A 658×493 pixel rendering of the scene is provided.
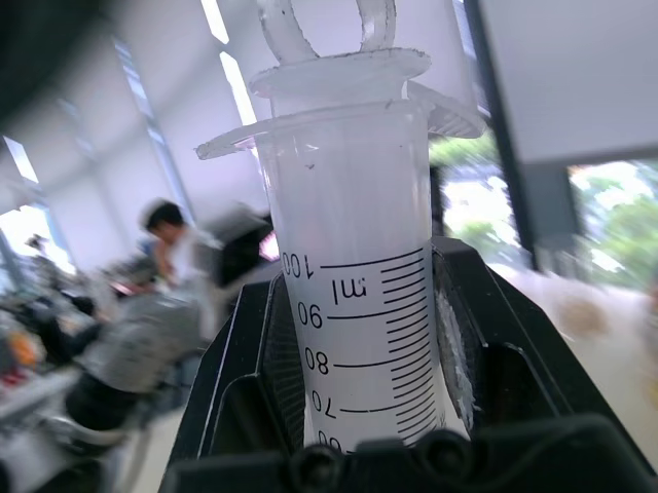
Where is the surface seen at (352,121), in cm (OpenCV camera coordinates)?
(0.5, -2.2, 7.1)

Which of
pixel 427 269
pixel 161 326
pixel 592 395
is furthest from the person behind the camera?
pixel 161 326

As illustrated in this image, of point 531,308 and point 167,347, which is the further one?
point 167,347

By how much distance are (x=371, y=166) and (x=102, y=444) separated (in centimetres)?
33.9

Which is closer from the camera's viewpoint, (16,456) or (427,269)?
(427,269)

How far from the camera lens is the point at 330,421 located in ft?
0.295

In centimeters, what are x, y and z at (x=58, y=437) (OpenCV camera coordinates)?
(-20.3, 14.5, 30.6)

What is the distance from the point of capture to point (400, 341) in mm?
82

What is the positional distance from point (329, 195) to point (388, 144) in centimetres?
1.4

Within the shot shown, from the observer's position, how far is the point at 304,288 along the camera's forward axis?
8.1 cm

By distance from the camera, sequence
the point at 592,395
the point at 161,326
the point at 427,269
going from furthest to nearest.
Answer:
1. the point at 161,326
2. the point at 427,269
3. the point at 592,395

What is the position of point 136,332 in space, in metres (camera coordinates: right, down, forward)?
(-0.139, 0.064, 0.299)

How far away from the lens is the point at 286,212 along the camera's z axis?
3.13 inches

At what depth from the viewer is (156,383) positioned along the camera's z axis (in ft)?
1.030

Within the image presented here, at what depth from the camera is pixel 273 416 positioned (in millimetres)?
64

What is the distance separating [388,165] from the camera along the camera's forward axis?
7.5 centimetres

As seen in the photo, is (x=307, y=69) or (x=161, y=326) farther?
(x=161, y=326)

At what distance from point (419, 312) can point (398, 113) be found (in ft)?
0.129

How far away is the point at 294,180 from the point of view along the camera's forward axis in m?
0.076

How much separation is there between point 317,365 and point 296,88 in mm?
55

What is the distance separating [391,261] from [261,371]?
0.032 meters

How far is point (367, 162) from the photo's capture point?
0.241 feet
